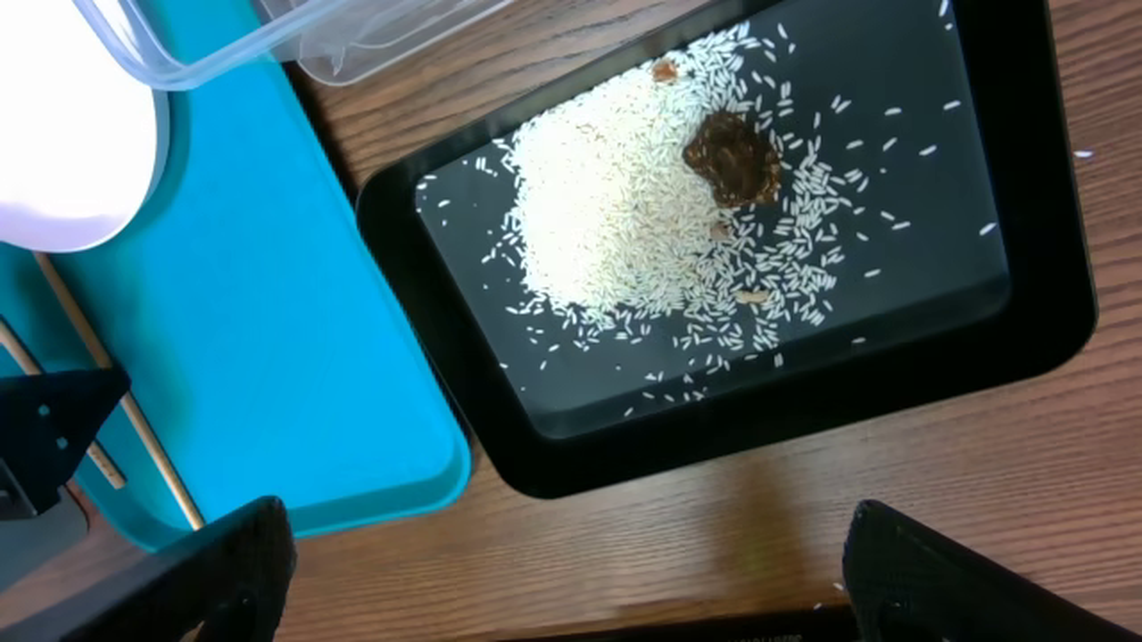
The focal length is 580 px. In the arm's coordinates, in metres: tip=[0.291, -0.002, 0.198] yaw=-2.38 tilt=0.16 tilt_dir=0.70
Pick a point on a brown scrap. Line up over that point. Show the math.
Brown scrap: pixel (732, 157)
Going straight down, the gripper lands at: (634, 222)
Gap right in the picture ≈ 0.040 m
Gap up in the picture ≈ 0.034 m
Picture right, in the arm's axes = (cos(yaw), sin(yaw)) = (cos(-2.38), sin(-2.38)) = (-0.724, -0.690)
Picture up, in the arm's axes = (-sin(yaw), cos(yaw)) = (0.690, -0.724)
Move = gap right × picture right + gap up × picture up = 0.040 × (-0.724, -0.690) + 0.034 × (0.690, -0.724) = (-0.006, -0.052) m
New position = tip + move = (0.291, -0.002) + (-0.006, -0.052) = (0.285, -0.054) m
Distance to move = √((-0.006)² + (-0.052)²) = 0.052 m
Lined up to begin with (within 0.02 m)? 0.052 ≥ 0.02, so no
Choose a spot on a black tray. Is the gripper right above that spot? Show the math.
Black tray: pixel (973, 318)
Going straight down, the gripper lands at: (634, 222)
Gap right in the picture ≈ 0.159 m
Gap up in the picture ≈ -0.039 m
Picture right, in the arm's axes = (cos(yaw), sin(yaw)) = (cos(-2.38), sin(-2.38)) = (-0.724, -0.690)
Picture up, in the arm's axes = (-sin(yaw), cos(yaw)) = (0.690, -0.724)
Move = gap right × picture right + gap up × picture up = 0.159 × (-0.724, -0.690) + (-0.039) × (0.690, -0.724) = (-0.142, -0.081) m
New position = tip + move = (0.291, -0.002) + (-0.142, -0.081) = (0.149, -0.083) m
Distance to move = √((-0.142)² + (-0.081)²) = 0.163 m
Lined up (within 0.02 m)? 0.163 ≥ 0.02, so no
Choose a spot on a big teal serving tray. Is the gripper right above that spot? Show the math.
Big teal serving tray: pixel (236, 296)
Going straight down, the gripper lands at: (634, 222)
Gap right in the picture ≈ -0.231 m
Gap up in the picture ≈ -0.055 m
Picture right, in the arm's axes = (cos(yaw), sin(yaw)) = (cos(-2.38), sin(-2.38)) = (-0.724, -0.690)
Picture up, in the arm's axes = (-sin(yaw), cos(yaw)) = (0.690, -0.724)
Move = gap right × picture right + gap up × picture up = -0.231 × (-0.724, -0.690) + (-0.055) × (0.690, -0.724) = (0.129, 0.199) m
New position = tip + move = (0.291, -0.002) + (0.129, 0.199) = (0.420, 0.197) m
Distance to move = √(0.129² + 0.199²) = 0.237 m
Lined up (within 0.02 m)? 0.237 ≥ 0.02, so no
